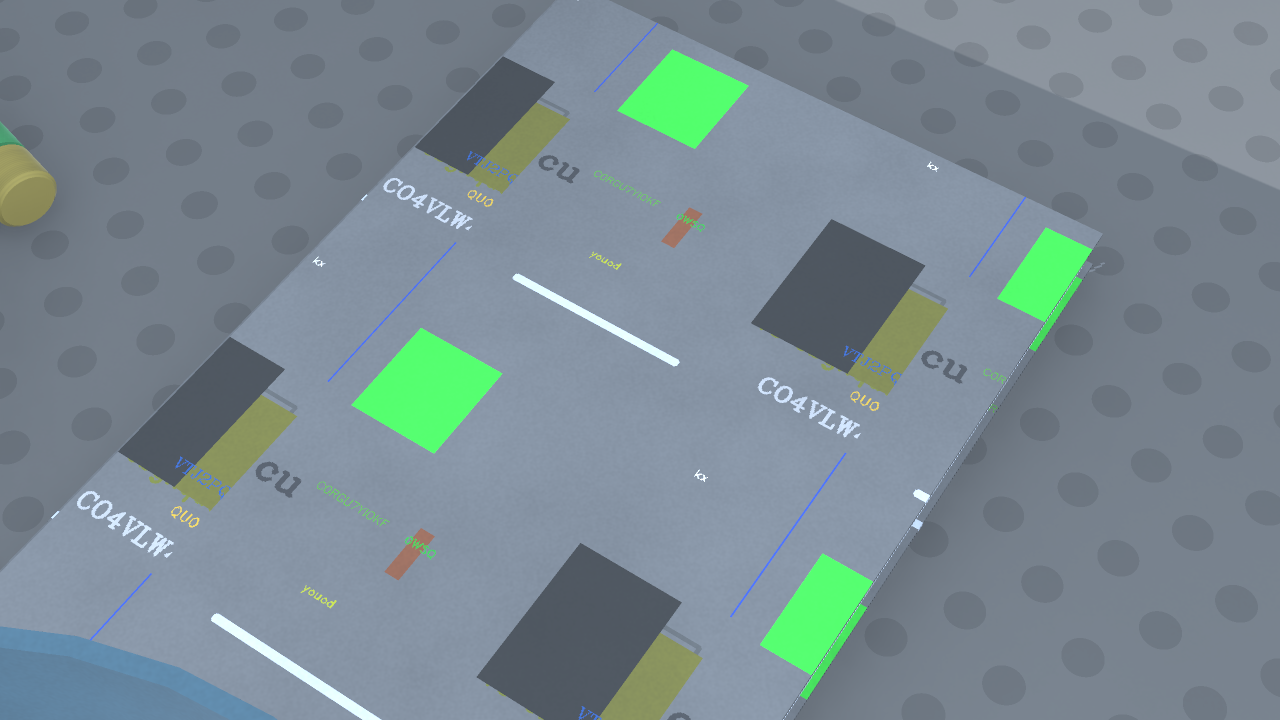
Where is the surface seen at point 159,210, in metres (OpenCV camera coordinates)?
(-0.107, -0.033, 0.406)

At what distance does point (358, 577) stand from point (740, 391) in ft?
0.275

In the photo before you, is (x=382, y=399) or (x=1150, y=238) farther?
(x=1150, y=238)

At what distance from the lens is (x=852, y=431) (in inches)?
14.17

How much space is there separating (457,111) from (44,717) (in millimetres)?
189

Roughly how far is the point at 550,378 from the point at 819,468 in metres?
0.057

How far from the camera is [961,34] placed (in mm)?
439

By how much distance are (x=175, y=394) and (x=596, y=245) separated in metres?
0.092

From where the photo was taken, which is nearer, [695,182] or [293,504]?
[293,504]

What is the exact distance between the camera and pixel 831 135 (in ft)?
1.328

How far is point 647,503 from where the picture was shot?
1.149ft

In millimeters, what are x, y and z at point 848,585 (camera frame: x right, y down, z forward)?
(39, 42, 340)

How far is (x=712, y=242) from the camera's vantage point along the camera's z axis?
15.24 inches

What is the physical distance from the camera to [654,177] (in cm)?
39.7

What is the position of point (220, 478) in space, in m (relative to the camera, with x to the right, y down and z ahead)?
(-0.081, 0.023, 0.353)

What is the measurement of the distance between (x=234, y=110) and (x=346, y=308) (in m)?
0.074

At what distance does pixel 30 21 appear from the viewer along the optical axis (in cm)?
44.0

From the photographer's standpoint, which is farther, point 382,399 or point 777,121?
point 777,121

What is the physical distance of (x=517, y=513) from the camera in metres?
0.349

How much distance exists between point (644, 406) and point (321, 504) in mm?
66

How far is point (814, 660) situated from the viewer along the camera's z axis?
332 millimetres
